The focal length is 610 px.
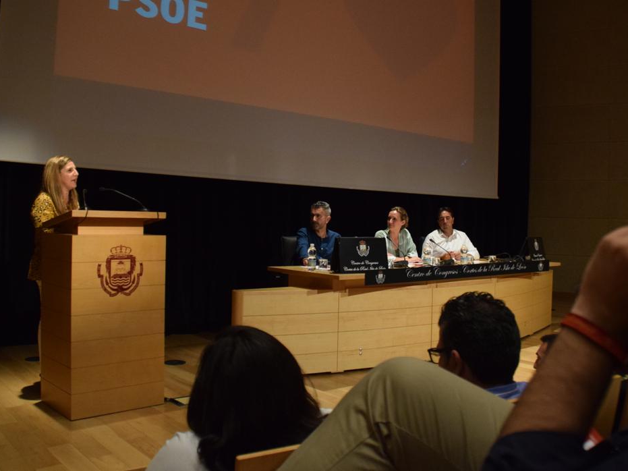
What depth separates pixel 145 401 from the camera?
3.48 meters

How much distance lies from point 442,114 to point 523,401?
6245mm

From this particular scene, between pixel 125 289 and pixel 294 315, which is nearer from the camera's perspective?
pixel 125 289

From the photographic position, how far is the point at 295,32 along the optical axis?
5.26 metres

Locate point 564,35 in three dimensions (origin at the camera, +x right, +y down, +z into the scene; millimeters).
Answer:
(3614, -2883, 8512)

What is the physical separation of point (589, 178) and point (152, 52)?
638 cm

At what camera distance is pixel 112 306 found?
3342 millimetres

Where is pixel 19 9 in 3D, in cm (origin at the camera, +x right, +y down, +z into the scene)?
(-191, -147, 407)

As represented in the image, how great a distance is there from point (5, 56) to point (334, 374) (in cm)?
303

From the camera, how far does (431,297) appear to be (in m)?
4.62

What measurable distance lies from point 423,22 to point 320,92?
164cm

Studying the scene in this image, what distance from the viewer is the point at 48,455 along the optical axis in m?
2.79

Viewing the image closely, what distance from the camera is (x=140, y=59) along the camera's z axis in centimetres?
450

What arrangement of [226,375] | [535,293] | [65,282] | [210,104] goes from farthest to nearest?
[535,293] → [210,104] → [65,282] → [226,375]

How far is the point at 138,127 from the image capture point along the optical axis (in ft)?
15.0

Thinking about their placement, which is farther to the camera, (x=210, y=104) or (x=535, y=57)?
(x=535, y=57)

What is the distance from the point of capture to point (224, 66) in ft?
16.0

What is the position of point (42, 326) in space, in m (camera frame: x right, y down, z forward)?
(-1.57, 0.53, 3.62)

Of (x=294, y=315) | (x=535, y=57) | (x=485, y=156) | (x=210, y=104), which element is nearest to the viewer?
(x=294, y=315)

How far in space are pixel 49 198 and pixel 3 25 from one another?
3.99 feet

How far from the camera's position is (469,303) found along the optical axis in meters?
1.62

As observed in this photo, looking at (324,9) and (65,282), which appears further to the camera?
(324,9)

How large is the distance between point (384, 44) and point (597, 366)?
5.73 meters
